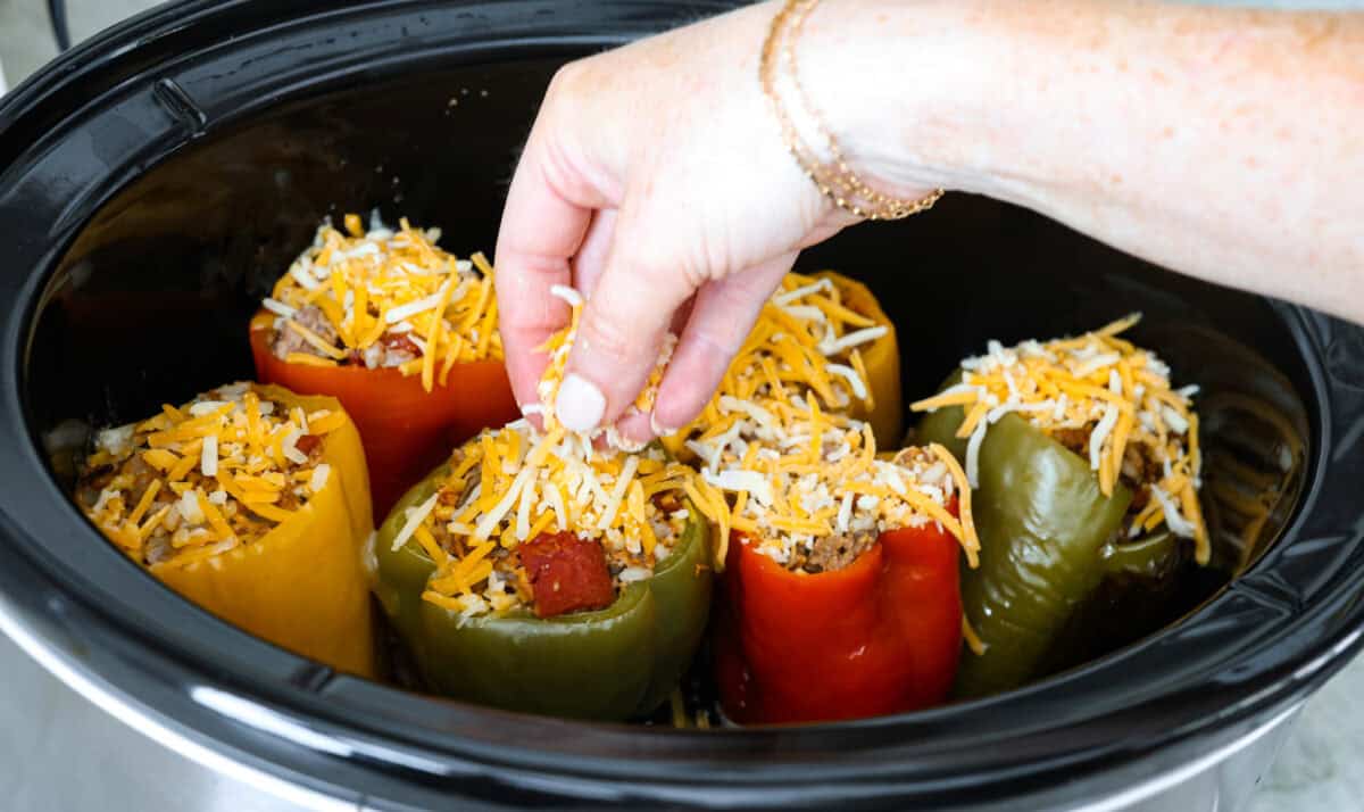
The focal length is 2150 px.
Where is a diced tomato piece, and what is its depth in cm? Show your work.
Pixel: (566, 573)
Opposite edges: (521, 546), (613, 602)
Size in the image = √((613 - 521)² + (602 - 546)²) = 108 px
True size ≈ 2.7 cm
Depth = focal length · true size / size in the image = 2150 · 2.7 / 108 = 53.8 cm
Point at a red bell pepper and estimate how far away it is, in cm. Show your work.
Pixel: (396, 408)
Opposite edges: (257, 373), (513, 419)
Size in the image = √((513 - 257)² + (419 - 373)²) = 260 px
True size ≈ 7.5 cm
Depth = focal length · true size / size in the image = 2150 · 7.5 / 260 = 62.0 cm
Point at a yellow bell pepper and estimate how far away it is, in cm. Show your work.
Pixel: (298, 560)
Opposite edges: (271, 641), (343, 412)
Size in the image = √((343 - 271)² + (641 - 412)²) = 240 px
True size ≈ 6.2 cm
Depth = focal length · true size / size in the image = 2150 · 6.2 / 240 = 55.5 cm
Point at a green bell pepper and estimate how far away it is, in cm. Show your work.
Pixel: (554, 646)
Opposite edges: (390, 619), (696, 646)
Size in the image = √((696 - 390)² + (646 - 619)²) = 307 px
True size ≈ 7.9 cm
Depth = focal length · true size / size in the image = 2150 · 7.9 / 307 = 55.3 cm
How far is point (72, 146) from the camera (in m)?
0.569
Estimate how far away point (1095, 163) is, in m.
0.476
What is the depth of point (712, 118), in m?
0.494
